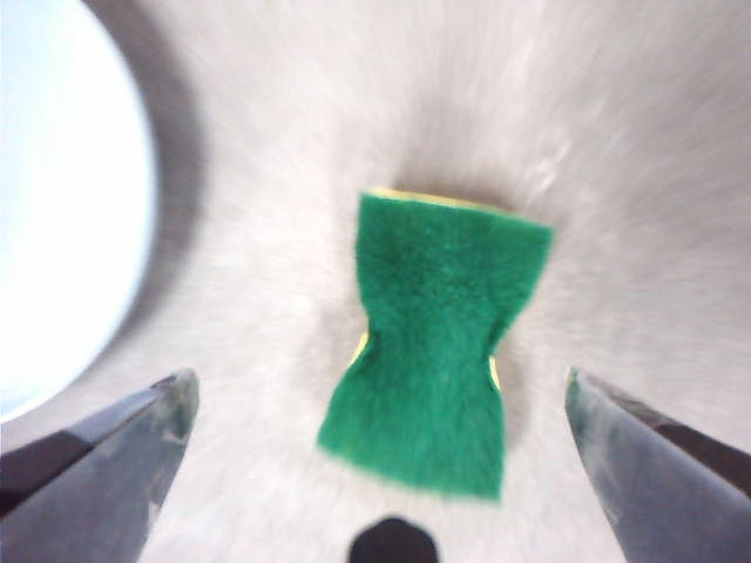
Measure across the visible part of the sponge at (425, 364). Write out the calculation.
Physical size ≈ 9.5 cm
Edges: (402, 483), (459, 202)
Size in pixels = √((459 − 402)² + (483 − 202)²) = 287 px
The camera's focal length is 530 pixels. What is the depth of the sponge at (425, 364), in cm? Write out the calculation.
Depth = focal length × physical size / size in pixels = 530 × 9.5 / 287 = 17.5 cm
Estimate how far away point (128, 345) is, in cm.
22.5
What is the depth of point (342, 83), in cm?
21.1
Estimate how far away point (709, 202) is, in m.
0.198
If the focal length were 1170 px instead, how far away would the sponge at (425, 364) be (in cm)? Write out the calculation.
Depth = focal length × physical size / size in pixels = 1170 × 9.5 / 287 = 38.7 cm
